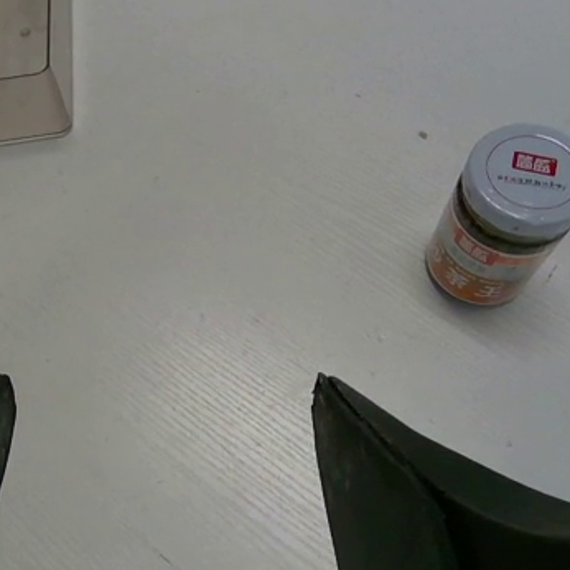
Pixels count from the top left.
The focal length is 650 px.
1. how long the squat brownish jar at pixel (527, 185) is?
approx. 105 mm
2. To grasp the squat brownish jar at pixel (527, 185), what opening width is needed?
approx. 58 mm
